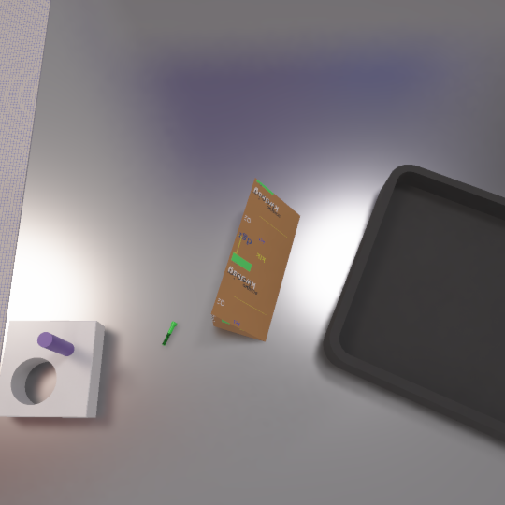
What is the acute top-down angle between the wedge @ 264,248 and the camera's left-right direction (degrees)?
74
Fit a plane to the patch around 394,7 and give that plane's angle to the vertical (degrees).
90
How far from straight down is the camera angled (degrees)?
20
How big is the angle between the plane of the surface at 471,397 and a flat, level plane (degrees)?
0
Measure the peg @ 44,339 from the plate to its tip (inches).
1.6
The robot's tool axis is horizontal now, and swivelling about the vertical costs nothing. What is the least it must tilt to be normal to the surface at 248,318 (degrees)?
44
